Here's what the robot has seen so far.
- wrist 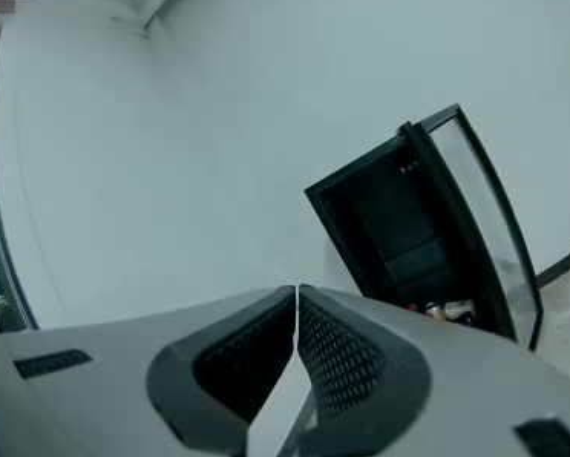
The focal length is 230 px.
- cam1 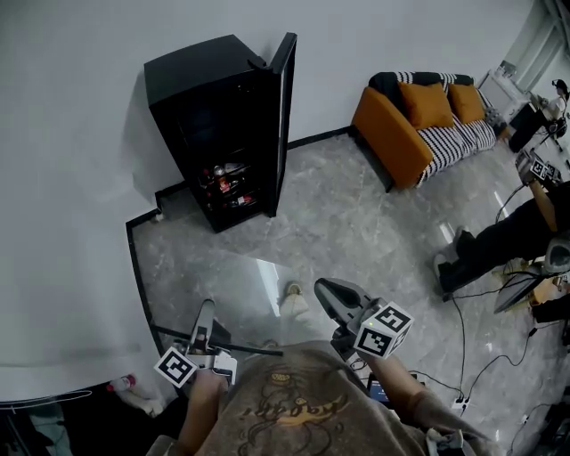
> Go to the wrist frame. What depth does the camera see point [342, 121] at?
Close to 38.6 inches.
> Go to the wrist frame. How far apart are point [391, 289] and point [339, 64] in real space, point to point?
41.1 inches
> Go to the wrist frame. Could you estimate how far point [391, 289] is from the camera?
I'd estimate 36.7 inches.
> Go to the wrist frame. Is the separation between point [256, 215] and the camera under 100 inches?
Yep.
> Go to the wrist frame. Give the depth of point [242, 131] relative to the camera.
Its depth is about 45.2 inches.
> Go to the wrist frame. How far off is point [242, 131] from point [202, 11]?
Straight line: 35.4 inches.
